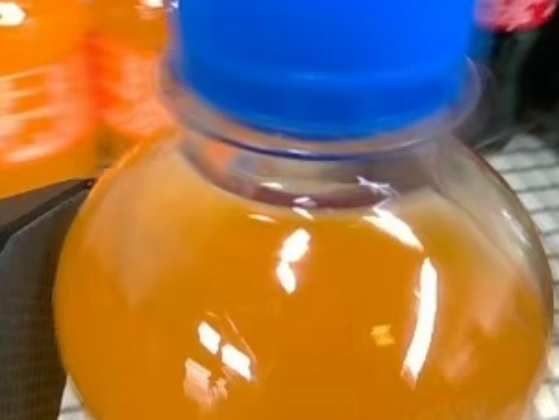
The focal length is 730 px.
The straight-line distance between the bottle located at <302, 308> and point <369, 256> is 0.8 cm.
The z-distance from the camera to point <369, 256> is 7.2 cm.
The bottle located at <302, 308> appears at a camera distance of 7.1 cm.
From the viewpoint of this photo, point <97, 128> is 25.6 cm away.
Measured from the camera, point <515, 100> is 29.0 cm away.
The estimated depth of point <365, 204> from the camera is 7.1 cm.
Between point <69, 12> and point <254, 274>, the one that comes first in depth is point <254, 274>.
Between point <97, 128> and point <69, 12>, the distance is 4.4 cm.
